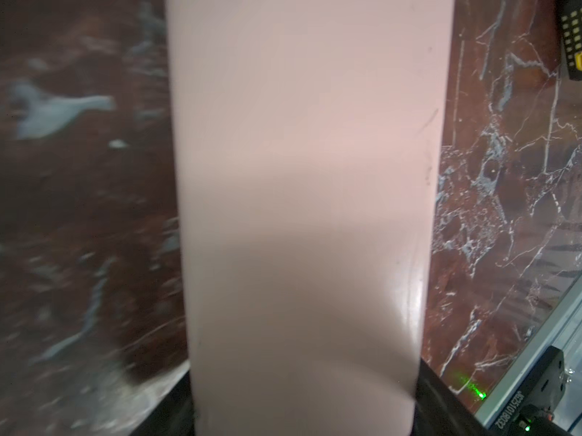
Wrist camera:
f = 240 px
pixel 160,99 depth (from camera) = 3.6in
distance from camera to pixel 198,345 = 2.6in
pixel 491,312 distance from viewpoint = 8.0in
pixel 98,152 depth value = 3.4in
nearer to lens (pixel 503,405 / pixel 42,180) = pixel 42,180
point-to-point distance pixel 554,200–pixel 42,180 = 14.4in
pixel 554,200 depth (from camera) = 8.8in
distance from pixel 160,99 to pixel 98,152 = 1.0in
